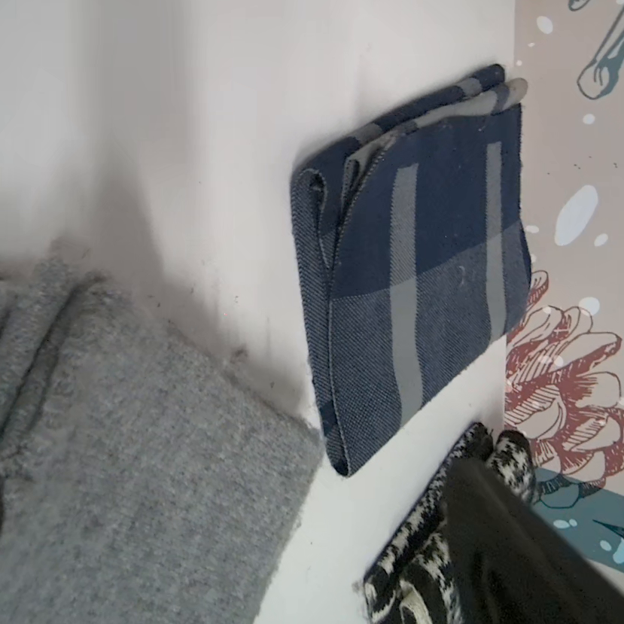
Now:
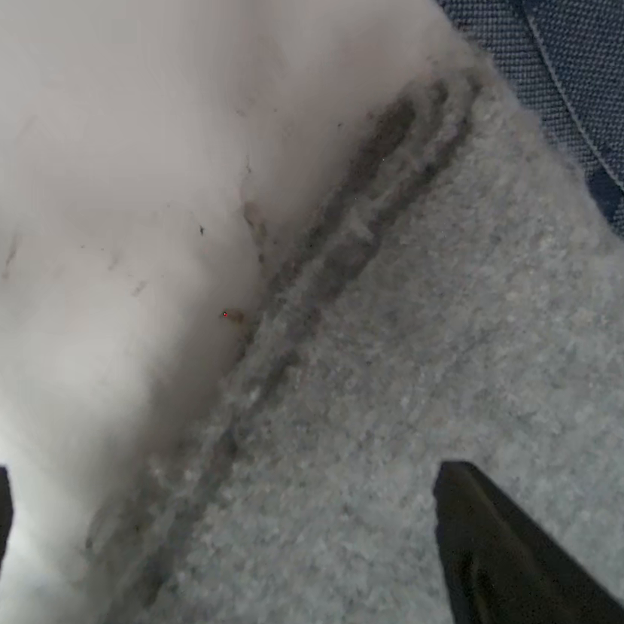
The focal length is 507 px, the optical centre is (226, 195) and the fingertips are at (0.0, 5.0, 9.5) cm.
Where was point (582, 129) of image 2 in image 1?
[331, 373]
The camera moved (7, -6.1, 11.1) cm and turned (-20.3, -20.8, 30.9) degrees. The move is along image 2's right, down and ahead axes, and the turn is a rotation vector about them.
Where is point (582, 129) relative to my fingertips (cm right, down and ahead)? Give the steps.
Same point in image 1: (331, 373)
Lens distortion: small, but non-square pixels can throw off triangulation
Estimated depth ≈ 18.5 cm
Right of the camera ≈ 13.1 cm
Down from the camera ≈ -2.3 cm
From the fingertips = (right, down, depth) - fingertips = (13.1, -2.3, 18.5) - (0.0, 5.0, 9.5) = (13.1, -7.3, 9.0) cm
Is that point where the fingertips would close? no
